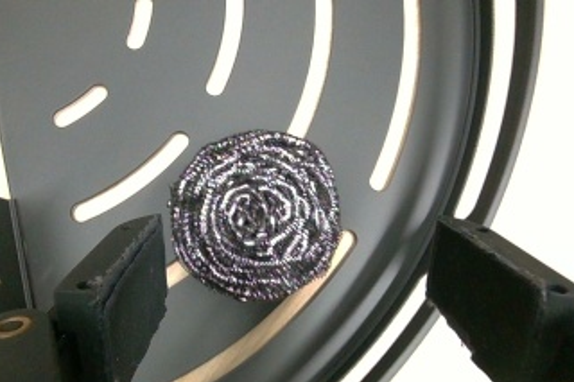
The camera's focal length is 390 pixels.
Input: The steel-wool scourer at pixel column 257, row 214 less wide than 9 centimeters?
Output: yes
